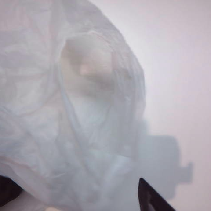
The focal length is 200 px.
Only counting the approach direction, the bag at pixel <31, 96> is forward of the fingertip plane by 12.7 cm.
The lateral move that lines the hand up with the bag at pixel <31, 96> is 4.4 cm to the left.
